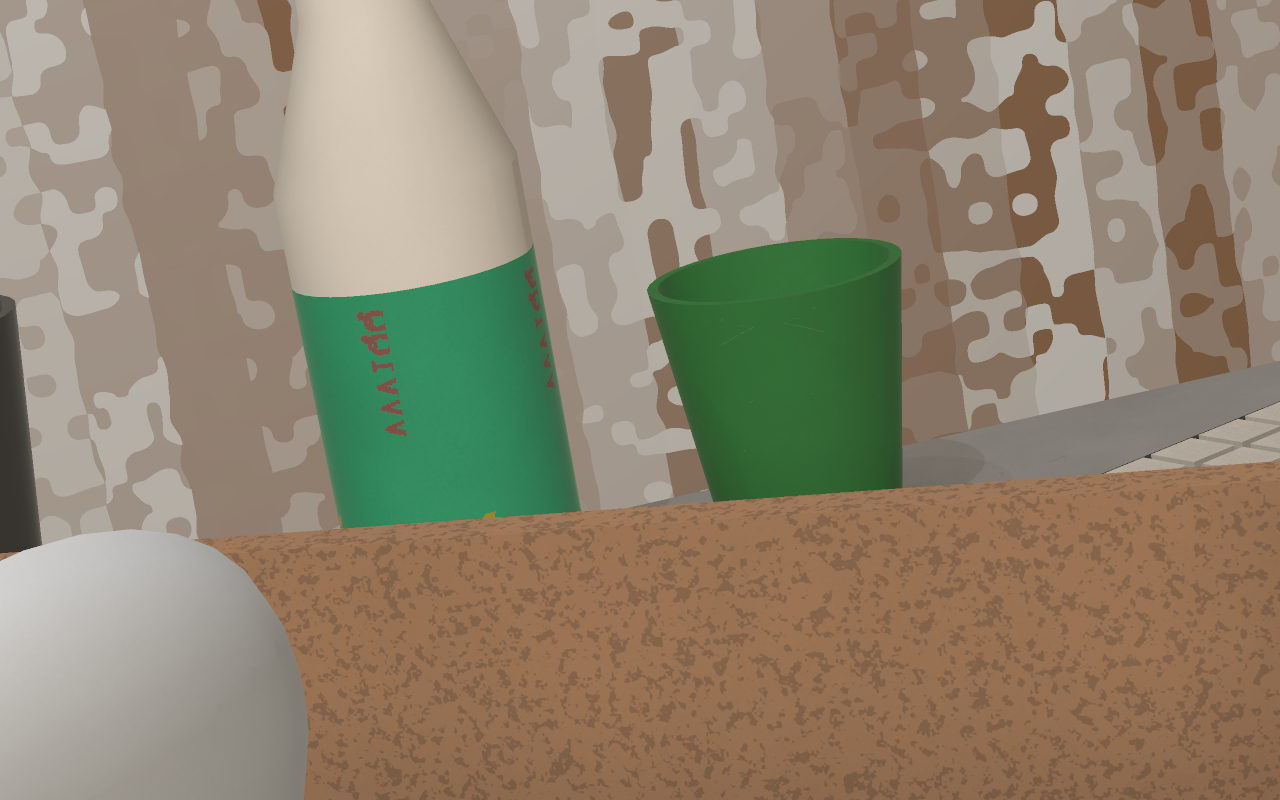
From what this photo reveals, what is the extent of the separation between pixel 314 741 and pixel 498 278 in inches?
4.71

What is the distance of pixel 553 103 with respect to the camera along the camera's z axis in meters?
1.07

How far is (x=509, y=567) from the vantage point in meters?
0.56

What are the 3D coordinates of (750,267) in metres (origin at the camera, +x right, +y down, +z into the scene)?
(0.032, -0.039, 0.773)

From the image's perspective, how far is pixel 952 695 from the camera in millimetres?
537

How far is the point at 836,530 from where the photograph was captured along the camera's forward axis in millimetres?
534

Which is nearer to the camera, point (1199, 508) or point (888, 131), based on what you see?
point (1199, 508)

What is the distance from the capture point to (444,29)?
2.072 feet

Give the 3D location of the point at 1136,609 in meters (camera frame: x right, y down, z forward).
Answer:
(0.098, 0.041, 0.521)

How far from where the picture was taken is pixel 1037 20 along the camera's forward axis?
3.649 feet

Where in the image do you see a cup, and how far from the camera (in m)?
(789, 365), 0.714 m

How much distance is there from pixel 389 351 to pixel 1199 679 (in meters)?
0.21

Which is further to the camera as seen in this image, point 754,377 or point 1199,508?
point 754,377

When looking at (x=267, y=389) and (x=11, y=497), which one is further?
(x=267, y=389)

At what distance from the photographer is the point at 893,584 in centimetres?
53.4

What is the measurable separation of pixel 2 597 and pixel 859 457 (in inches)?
16.36

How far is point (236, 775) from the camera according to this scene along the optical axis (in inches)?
14.27

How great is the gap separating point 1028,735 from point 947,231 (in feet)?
1.99
